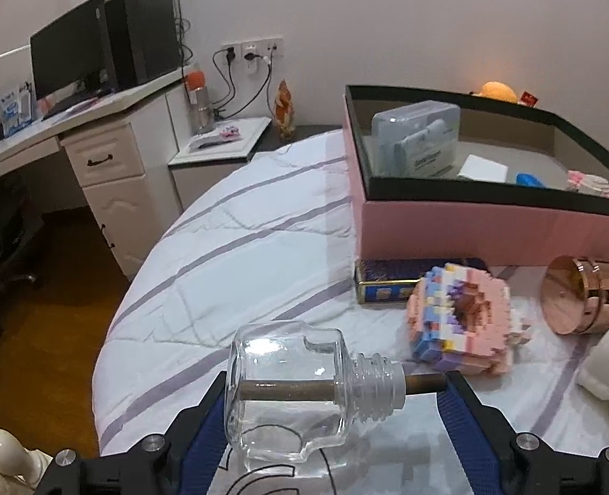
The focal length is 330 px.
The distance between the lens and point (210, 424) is 80mm.
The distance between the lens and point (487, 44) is 997mm.
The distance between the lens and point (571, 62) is 918mm.
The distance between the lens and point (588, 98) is 991mm.
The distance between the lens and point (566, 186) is 271mm.
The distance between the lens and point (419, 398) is 125mm.
